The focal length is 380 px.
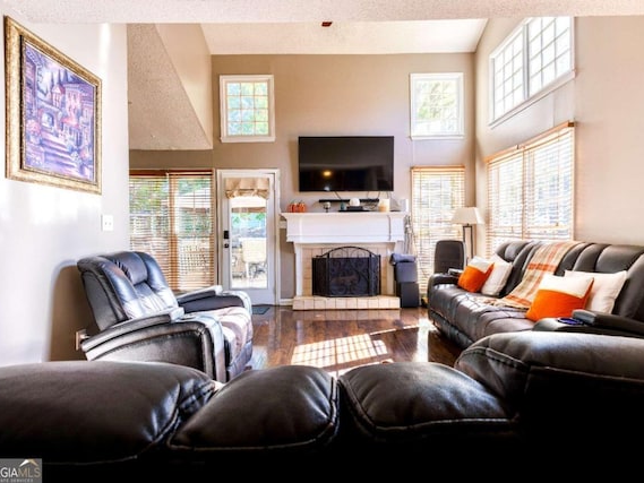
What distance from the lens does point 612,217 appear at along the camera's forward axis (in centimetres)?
299

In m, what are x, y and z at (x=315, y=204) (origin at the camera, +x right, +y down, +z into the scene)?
(-0.10, -0.57, 5.78)

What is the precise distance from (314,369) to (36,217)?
89.6 inches

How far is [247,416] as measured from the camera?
453 mm

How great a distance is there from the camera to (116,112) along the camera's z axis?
3.09 meters

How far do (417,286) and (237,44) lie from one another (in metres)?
4.44

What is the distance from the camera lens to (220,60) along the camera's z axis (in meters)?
5.79

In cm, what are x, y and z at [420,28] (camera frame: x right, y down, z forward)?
(141, -303, 532)

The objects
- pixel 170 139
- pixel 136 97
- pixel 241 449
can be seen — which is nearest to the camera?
pixel 241 449

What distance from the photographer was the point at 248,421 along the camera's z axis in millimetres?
447

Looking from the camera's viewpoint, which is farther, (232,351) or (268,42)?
(268,42)

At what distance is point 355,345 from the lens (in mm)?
3742

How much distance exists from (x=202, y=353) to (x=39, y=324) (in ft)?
3.15

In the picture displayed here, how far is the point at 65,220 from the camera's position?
8.00 feet

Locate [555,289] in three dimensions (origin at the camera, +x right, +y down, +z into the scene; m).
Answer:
(1.63, 0.33, 2.59)

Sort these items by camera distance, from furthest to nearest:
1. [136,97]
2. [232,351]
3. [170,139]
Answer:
[170,139], [136,97], [232,351]

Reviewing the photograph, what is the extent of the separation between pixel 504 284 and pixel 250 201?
147 inches

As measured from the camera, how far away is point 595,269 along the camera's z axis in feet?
8.78

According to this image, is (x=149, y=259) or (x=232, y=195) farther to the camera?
(x=232, y=195)

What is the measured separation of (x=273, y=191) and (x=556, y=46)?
3.90 meters

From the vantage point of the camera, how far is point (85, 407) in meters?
0.43

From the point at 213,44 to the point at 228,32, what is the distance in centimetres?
37

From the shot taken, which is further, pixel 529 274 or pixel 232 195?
pixel 232 195
